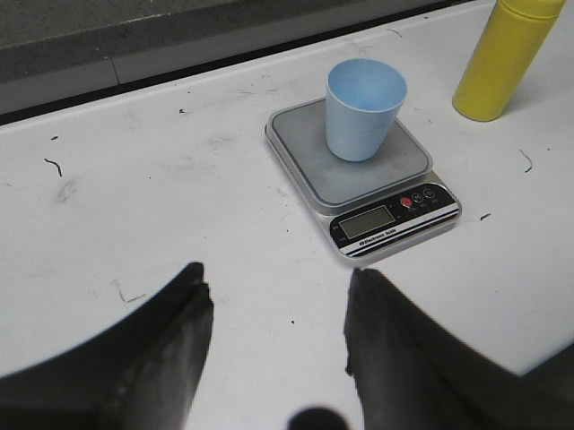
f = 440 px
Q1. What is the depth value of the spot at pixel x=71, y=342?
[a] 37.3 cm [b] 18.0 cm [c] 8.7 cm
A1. [a] 37.3 cm

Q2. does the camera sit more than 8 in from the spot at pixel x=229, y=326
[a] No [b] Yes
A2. [b] Yes

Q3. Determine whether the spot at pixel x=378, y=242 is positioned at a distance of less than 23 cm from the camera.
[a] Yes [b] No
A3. [b] No

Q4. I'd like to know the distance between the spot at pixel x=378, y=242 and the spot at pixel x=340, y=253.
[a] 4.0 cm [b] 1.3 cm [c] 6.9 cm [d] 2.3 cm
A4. [a] 4.0 cm

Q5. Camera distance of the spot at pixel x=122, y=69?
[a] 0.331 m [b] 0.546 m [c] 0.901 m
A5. [b] 0.546 m

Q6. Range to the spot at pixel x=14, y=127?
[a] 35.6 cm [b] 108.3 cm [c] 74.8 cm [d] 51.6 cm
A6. [d] 51.6 cm

